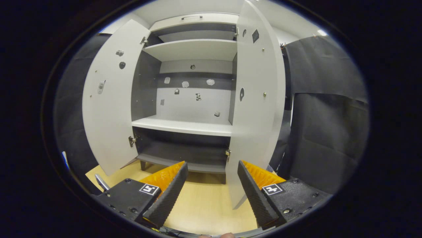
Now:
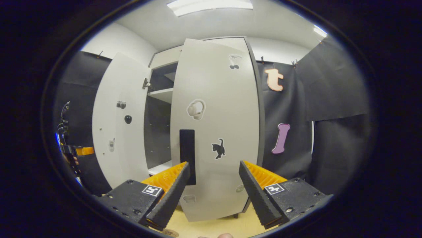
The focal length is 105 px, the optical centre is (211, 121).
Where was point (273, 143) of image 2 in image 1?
hidden
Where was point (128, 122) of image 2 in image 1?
[121, 67]
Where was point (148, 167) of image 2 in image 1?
[132, 118]
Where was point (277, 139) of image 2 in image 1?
hidden
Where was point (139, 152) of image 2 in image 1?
[125, 100]
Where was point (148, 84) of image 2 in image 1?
[145, 41]
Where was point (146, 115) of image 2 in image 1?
[137, 66]
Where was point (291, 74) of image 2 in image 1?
hidden
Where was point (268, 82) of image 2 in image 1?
hidden
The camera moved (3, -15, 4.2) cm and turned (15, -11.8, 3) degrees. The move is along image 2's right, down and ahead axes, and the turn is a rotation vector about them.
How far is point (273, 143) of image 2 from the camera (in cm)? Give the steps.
Match in image 1: hidden, so can't triangulate
Estimated depth ≈ 78.3 cm
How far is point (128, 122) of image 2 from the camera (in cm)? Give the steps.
Match in image 1: (121, 67)
Lens distortion: too large to triangulate
Estimated depth ≈ 33.3 cm
